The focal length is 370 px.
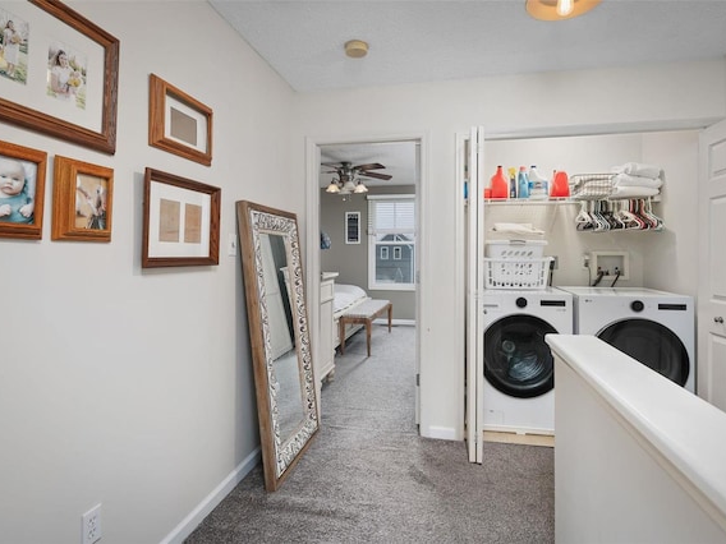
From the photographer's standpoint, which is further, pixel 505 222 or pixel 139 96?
pixel 505 222

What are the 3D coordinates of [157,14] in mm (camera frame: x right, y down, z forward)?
(-817, -1028, 1514)

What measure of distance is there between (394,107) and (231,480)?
2547mm

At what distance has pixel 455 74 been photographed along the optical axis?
2.49m

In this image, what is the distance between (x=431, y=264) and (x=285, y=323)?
1060 millimetres

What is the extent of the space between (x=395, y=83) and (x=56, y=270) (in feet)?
7.50

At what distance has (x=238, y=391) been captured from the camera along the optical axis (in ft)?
6.92

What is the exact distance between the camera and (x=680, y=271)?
8.49 ft

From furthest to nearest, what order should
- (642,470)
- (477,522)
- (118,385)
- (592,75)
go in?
1. (592,75)
2. (477,522)
3. (118,385)
4. (642,470)

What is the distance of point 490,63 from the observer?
2336mm

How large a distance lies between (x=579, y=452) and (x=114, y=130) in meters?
1.87

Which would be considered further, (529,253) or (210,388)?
(529,253)

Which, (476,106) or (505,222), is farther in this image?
(505,222)

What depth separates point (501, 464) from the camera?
228 centimetres

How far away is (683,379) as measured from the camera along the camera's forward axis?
2390 mm

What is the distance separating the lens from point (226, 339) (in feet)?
6.56

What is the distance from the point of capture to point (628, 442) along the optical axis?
2.73 ft

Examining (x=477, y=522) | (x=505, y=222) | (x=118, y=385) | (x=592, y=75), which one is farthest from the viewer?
(x=505, y=222)

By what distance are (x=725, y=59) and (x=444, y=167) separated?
178cm

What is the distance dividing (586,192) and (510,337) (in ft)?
4.03

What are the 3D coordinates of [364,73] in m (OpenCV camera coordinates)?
(0.02, -1.32, 2.49)

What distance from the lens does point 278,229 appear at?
93.9 inches

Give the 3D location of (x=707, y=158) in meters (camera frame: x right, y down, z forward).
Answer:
(2.13, -0.70, 2.26)
